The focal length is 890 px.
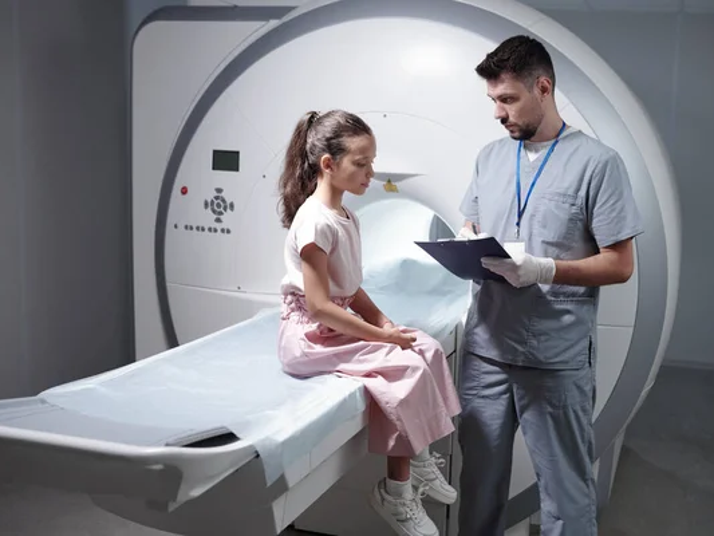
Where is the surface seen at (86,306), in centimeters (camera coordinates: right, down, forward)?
(-94, 13, 312)

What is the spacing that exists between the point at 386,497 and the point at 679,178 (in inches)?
95.7

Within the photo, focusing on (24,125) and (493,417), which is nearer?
(493,417)

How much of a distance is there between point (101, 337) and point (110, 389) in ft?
5.95

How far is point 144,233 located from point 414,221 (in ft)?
2.68

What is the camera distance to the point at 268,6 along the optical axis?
7.77 ft

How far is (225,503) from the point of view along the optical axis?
1224mm

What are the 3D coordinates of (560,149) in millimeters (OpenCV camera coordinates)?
(393, -229, 1707)

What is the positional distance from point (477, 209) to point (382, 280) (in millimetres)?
541

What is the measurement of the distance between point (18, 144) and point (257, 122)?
3.06 ft

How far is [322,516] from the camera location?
86.3 inches

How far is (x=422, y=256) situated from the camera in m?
2.46

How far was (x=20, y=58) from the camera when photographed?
273 cm

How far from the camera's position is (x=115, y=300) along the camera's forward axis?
3.28 meters

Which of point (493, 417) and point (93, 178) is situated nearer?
point (493, 417)

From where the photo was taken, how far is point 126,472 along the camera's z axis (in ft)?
3.58

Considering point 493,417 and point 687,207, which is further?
point 687,207

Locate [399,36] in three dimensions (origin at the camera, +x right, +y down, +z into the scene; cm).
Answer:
(10, -55, 211)

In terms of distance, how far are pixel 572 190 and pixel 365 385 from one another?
55cm

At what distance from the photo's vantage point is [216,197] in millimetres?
2348

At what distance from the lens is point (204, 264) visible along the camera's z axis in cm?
238

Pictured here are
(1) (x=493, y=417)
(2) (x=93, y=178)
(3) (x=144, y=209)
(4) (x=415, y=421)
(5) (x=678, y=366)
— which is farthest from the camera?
(5) (x=678, y=366)

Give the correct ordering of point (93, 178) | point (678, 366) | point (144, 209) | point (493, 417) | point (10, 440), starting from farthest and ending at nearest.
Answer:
point (678, 366) → point (93, 178) → point (144, 209) → point (493, 417) → point (10, 440)
